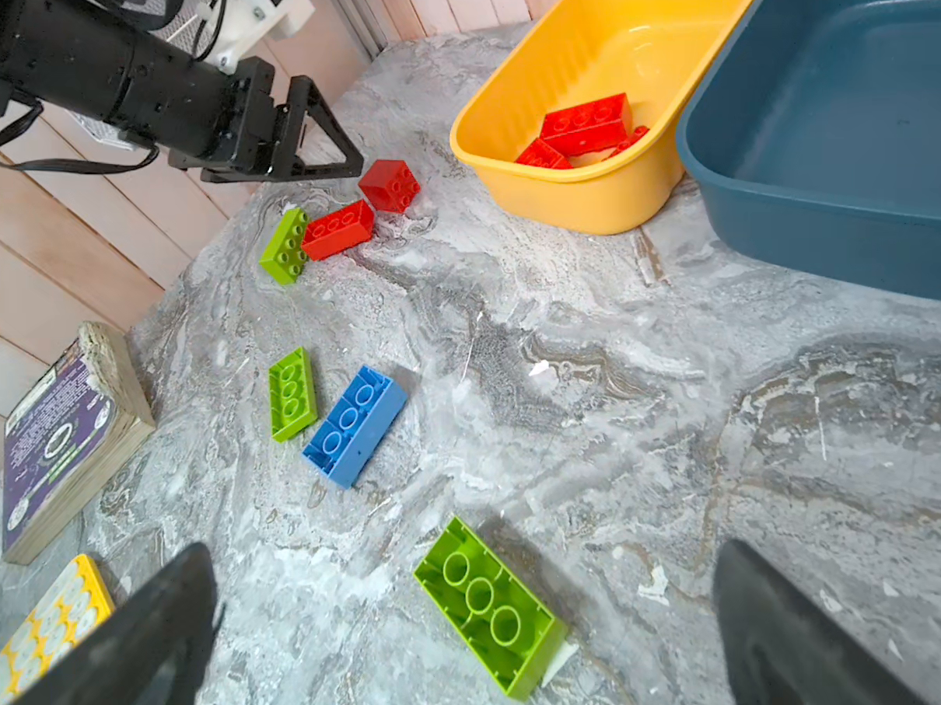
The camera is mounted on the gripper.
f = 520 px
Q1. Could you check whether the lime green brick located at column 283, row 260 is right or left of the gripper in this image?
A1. left

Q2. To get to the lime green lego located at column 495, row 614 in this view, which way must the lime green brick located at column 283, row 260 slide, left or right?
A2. right

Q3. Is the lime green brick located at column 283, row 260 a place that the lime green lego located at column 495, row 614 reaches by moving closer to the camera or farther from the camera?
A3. farther

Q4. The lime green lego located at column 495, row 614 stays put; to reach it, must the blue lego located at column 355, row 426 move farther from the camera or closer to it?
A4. closer

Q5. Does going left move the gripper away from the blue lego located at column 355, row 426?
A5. no

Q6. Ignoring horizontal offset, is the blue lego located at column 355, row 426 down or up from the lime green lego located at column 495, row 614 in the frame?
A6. up

